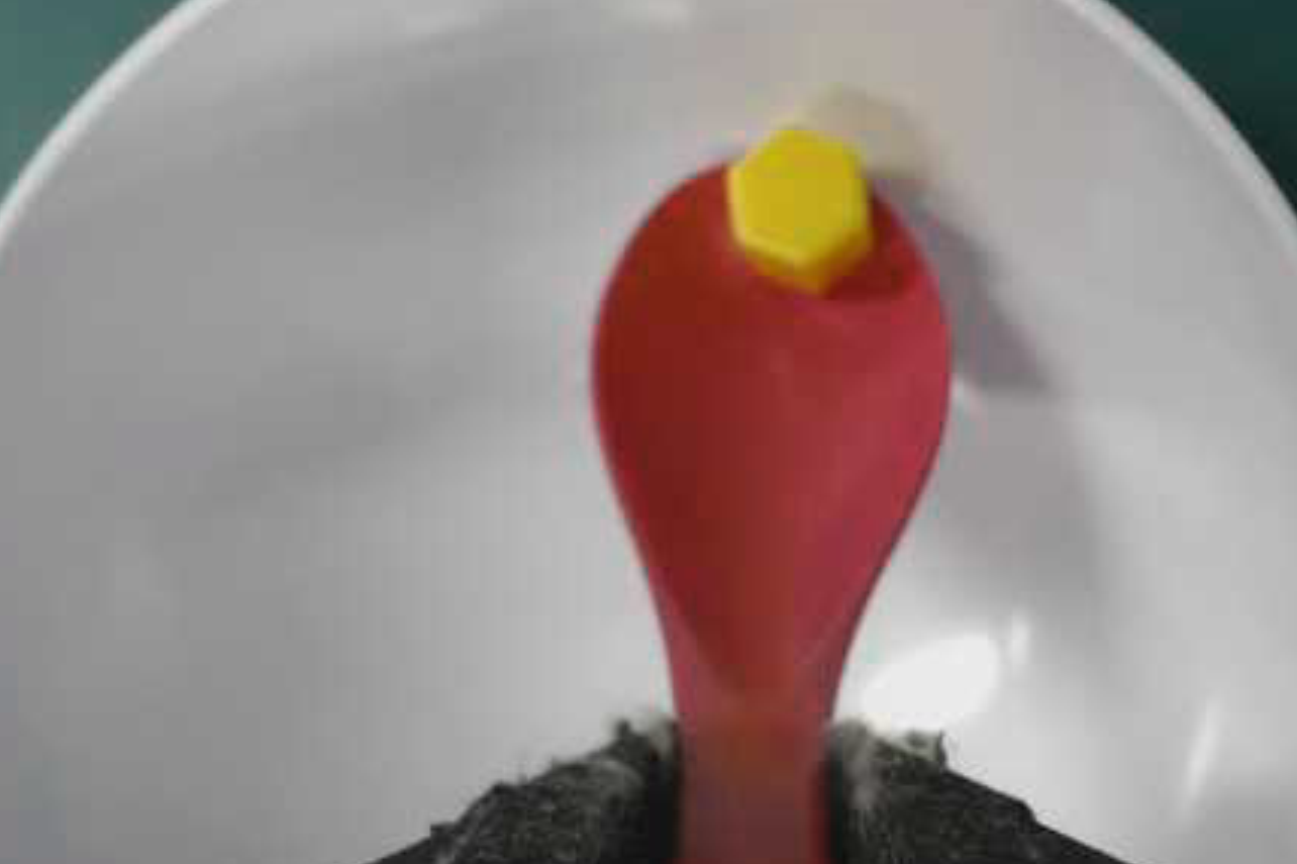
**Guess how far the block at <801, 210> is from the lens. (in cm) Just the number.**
19.7

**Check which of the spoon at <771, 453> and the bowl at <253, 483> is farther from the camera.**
bowl

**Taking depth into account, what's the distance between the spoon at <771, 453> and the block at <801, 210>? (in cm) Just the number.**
2.8

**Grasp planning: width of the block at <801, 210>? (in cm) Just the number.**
1.5

